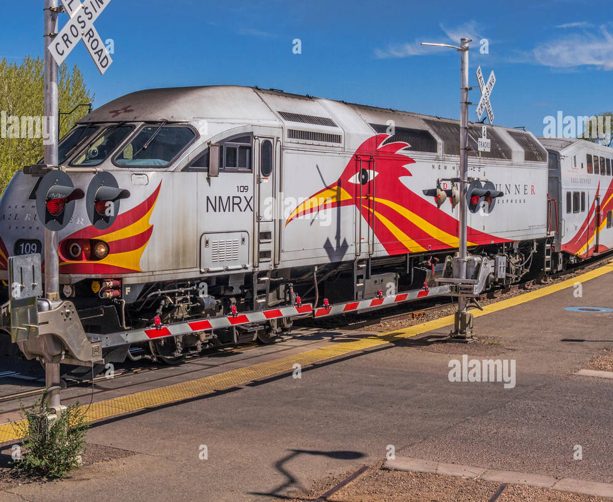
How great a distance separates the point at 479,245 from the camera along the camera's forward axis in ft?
67.2

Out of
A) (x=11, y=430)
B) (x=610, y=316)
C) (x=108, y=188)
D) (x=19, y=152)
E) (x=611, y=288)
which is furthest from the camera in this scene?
(x=19, y=152)

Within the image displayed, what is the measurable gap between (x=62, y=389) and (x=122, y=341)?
1.33 m

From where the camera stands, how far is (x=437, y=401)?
34.9 feet

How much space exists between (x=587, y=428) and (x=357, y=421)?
278cm

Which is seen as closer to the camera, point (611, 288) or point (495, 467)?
point (495, 467)

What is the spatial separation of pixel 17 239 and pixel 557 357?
936cm

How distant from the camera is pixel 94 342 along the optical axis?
8998 millimetres

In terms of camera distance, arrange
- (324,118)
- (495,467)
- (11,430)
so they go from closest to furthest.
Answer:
1. (495,467)
2. (11,430)
3. (324,118)

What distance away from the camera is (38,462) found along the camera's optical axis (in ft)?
24.5

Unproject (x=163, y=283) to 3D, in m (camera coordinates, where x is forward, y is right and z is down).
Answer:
(11.98, -2.25, 0.51)

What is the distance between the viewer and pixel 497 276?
70.8 feet

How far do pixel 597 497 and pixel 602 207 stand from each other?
27002 mm

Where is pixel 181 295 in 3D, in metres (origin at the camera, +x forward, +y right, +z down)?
(12.21, -2.01, 0.72)

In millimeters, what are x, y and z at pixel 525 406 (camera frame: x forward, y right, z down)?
(10296, 2939, 2092)

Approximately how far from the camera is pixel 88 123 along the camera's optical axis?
12.5m

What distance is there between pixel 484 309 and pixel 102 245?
11.8m

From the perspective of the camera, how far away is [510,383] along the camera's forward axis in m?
11.7

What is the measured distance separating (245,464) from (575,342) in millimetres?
9351

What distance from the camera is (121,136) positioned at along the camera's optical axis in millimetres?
11792

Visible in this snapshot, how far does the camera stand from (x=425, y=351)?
1436 centimetres

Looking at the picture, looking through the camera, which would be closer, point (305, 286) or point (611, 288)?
point (305, 286)

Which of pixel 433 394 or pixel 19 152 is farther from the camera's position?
pixel 19 152
